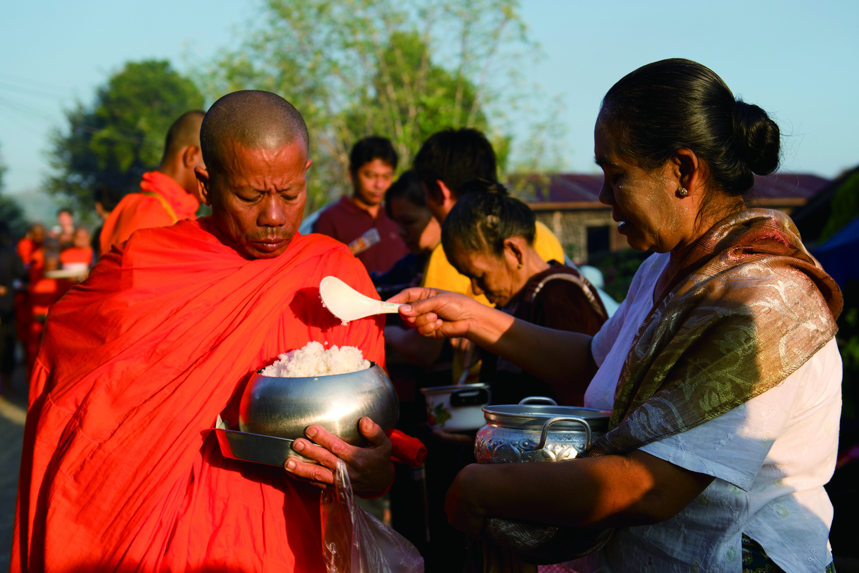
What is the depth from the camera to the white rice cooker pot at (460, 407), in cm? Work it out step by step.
Opposite edges: (420, 390), (490, 390)
Actual size across the line of sight ≈ 31.1 cm
Size in the image = 490 − 420 = 70 px
Focal length ≈ 600 px
Depth = focal length × actual size ÷ size in the image = 600 × 31.1 ÷ 70 = 266.6 cm
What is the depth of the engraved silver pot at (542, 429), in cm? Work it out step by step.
Opposite edges: (477, 432), (607, 427)
Actual size across the line of sight ≈ 37.2 cm
Size in the image = √((607 − 477)² + (432 − 427)²) = 130 px
Depth = focal length × actual size ÷ size in the image = 600 × 37.2 ÷ 130 = 171.7 cm
